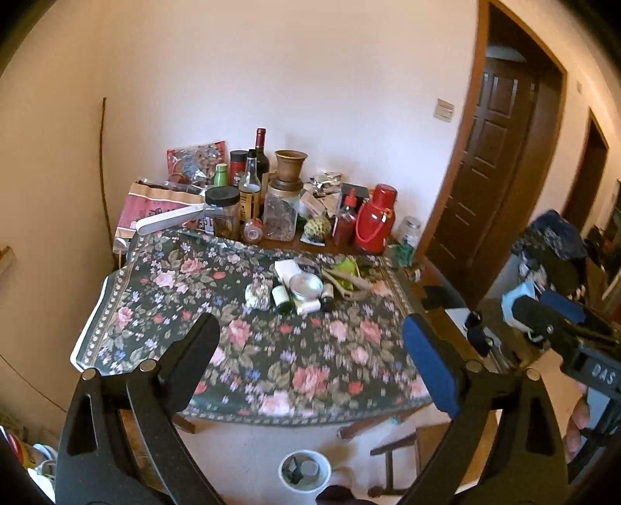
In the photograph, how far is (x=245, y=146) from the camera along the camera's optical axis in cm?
78.9

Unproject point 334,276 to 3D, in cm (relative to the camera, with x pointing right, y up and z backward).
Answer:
(5.4, -6.1, -54.7)

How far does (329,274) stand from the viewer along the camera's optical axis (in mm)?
538

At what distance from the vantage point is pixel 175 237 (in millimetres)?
523

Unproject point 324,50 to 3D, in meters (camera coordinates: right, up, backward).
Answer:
(0.045, 0.676, -0.599)

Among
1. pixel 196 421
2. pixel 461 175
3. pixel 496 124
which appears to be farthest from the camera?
pixel 461 175

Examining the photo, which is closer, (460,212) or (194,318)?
(194,318)

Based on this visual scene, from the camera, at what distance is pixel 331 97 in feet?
2.33

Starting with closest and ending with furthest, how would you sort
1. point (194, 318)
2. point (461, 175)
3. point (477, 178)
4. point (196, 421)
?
point (194, 318)
point (196, 421)
point (477, 178)
point (461, 175)

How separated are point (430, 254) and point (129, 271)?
86.08 inches

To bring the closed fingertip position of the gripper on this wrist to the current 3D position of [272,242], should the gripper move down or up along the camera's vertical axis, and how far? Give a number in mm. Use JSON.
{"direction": "up", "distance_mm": 57}

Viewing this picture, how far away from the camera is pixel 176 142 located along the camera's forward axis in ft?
2.41

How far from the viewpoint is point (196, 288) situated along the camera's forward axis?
1.556 ft

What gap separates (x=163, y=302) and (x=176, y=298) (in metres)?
0.03

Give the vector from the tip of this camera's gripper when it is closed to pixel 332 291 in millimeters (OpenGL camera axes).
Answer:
(47, -54, -378)

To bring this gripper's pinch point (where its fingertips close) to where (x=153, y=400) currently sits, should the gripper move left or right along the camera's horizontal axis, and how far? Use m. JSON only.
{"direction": "left", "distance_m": 0.048}

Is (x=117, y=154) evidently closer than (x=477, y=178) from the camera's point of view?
Yes

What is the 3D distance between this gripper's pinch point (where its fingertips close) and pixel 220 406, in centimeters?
30.0

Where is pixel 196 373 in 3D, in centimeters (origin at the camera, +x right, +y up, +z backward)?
(-4.7, -5.1, -8.0)

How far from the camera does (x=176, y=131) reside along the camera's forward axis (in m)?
0.71

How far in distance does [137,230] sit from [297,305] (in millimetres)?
430

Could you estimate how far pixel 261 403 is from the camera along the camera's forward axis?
307mm

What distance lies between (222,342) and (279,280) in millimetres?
195

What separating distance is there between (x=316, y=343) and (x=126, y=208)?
619 millimetres

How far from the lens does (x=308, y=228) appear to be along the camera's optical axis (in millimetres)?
670

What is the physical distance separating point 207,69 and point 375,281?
2.881 feet

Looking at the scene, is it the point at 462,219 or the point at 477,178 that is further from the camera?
the point at 462,219
